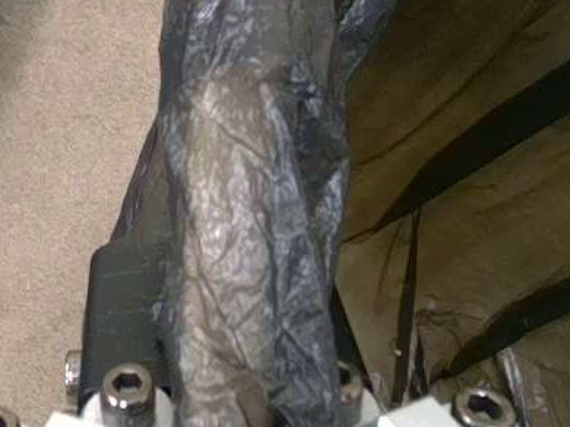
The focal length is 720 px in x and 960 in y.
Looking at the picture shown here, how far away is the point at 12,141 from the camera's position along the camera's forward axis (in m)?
0.66

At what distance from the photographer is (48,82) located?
27.30 inches

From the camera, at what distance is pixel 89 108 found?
679 mm

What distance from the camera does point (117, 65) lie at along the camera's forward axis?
709 millimetres

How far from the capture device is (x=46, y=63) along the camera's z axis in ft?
2.32

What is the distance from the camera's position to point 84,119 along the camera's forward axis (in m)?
0.67
